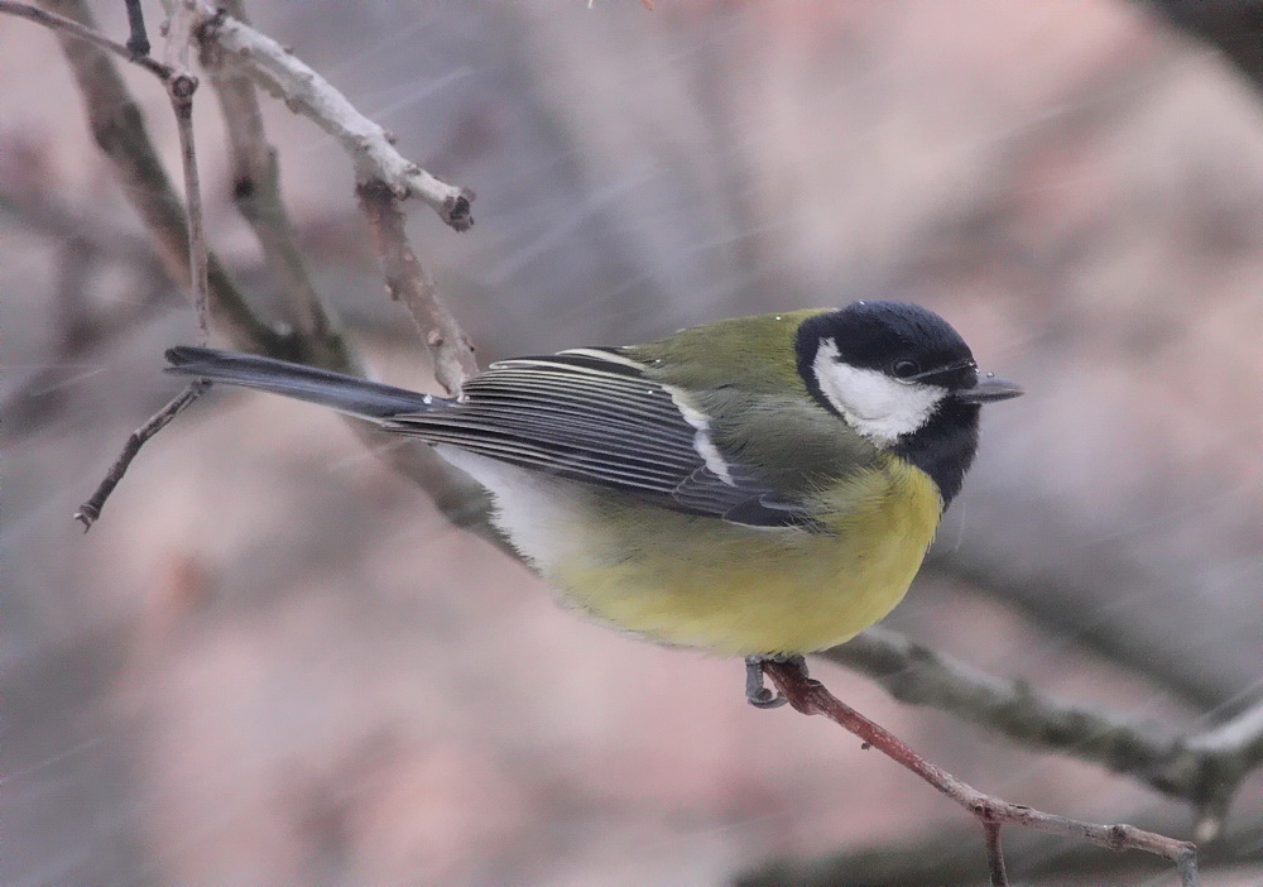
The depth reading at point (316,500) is 0.314 m.
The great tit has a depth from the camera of 0.264 m.
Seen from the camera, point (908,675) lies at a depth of 0.277 m.
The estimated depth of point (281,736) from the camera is 0.309 m.
